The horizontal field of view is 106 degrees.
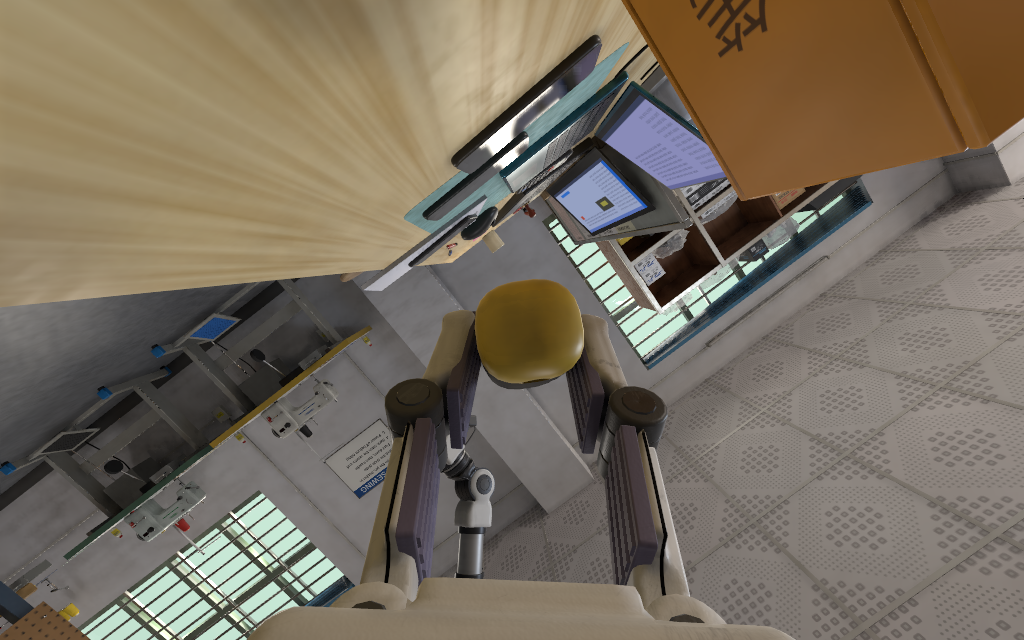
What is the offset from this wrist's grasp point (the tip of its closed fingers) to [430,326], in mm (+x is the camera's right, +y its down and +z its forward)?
(-637, 35, 2865)

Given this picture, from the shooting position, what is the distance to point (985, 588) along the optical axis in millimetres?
1427

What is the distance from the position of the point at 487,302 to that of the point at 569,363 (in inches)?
1.14

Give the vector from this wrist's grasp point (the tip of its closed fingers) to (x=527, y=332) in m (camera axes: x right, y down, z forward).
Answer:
(0.000, -0.012, -0.031)

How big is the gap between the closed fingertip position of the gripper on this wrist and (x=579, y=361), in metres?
0.023

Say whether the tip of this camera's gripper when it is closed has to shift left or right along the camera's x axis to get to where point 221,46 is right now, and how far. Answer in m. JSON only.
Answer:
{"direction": "left", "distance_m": 0.080}

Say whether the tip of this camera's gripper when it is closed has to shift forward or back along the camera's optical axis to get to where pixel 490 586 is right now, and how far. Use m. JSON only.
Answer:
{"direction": "back", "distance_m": 0.080}

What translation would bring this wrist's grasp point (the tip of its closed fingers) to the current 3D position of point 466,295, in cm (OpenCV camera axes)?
(-38.2, -21.8, 307.0)

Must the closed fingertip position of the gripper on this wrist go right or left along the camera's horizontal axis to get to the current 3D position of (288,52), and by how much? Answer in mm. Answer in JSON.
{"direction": "left", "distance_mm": 72}

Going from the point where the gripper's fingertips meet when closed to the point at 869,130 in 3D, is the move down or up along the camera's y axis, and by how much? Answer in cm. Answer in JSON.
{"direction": "up", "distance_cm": 6.4}

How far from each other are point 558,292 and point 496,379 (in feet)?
0.120

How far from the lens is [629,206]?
114.4 centimetres

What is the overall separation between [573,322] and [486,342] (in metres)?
0.025

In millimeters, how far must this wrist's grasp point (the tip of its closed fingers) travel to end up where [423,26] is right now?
135

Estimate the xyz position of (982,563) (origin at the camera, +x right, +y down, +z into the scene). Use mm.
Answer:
(1807, 935, 1483)

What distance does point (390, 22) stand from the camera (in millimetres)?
135

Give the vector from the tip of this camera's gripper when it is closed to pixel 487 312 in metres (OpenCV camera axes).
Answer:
(-0.011, -0.017, -0.026)

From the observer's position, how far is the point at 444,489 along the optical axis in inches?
136.03

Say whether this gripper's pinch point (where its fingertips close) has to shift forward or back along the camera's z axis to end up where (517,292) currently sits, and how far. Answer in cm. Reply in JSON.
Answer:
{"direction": "back", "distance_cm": 2.7}

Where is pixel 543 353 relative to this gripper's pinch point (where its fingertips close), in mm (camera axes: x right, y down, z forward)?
(4, -6, -31)
